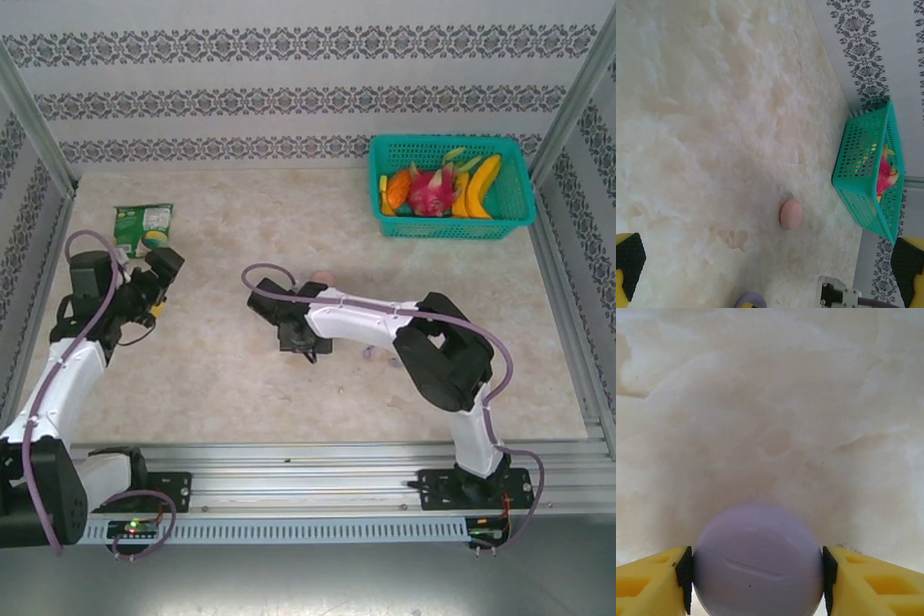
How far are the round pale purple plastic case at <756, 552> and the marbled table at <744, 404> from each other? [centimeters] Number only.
5.6
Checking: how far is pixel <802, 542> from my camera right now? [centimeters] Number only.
8.8
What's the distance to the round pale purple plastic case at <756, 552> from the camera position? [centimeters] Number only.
8.5
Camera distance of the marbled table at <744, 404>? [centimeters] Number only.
10.0
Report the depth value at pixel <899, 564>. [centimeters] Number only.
11.4
